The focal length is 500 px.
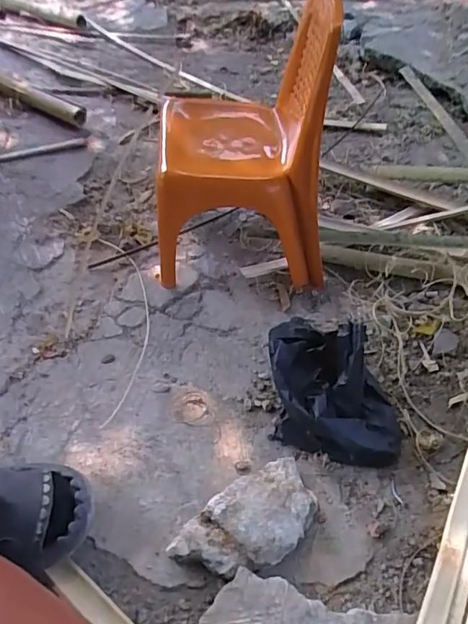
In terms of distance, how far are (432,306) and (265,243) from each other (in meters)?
0.33

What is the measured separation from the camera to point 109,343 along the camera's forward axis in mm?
865

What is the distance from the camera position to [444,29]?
5.445 ft

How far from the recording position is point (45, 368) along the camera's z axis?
83.4cm

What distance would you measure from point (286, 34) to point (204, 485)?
1.53 meters

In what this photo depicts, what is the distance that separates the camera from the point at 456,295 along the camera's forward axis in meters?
0.85

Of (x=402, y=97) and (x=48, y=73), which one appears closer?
(x=402, y=97)

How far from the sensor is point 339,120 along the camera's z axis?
133.4 cm

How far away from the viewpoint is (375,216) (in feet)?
3.48

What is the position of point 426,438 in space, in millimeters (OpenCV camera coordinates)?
(280, 184, 714)

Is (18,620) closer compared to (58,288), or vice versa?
(18,620)

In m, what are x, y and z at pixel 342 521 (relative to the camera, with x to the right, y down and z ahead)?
(0.143, 0.275, 0.644)

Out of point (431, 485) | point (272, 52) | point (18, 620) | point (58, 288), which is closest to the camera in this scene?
point (18, 620)

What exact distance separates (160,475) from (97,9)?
2.25m

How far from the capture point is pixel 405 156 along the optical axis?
120.8cm

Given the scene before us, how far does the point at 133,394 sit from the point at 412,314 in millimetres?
480

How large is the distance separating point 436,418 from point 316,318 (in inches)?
10.44

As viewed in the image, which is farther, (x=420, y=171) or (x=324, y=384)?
(x=420, y=171)

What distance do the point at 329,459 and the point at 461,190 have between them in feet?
2.28

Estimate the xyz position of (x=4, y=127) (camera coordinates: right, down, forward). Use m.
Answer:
(-0.652, -0.524, 1.476)

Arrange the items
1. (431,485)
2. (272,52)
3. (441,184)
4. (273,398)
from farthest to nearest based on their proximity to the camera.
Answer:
1. (272,52)
2. (441,184)
3. (273,398)
4. (431,485)

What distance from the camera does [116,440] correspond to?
73.2cm

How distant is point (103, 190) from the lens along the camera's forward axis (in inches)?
49.19
